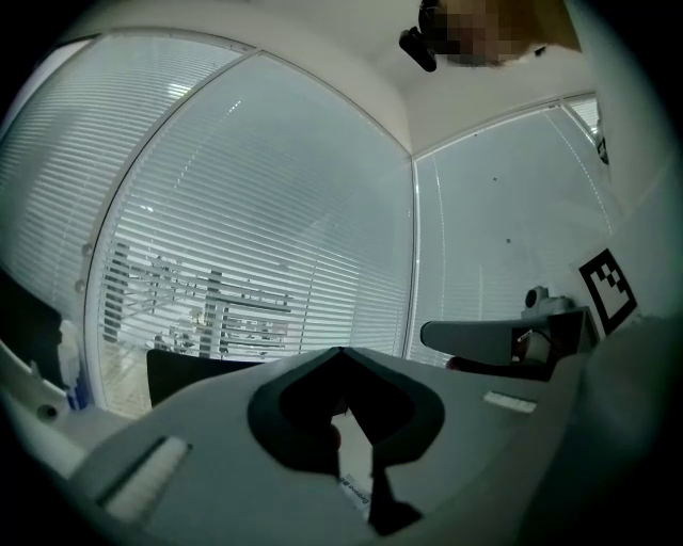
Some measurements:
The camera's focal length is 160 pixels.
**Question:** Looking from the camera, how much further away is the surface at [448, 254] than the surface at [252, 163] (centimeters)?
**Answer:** About 35 cm

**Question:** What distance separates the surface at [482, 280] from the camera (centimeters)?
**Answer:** About 57 cm

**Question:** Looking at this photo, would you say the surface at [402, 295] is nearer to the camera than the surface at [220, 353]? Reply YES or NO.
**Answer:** NO

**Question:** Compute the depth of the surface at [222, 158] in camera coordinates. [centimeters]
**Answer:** About 32 cm

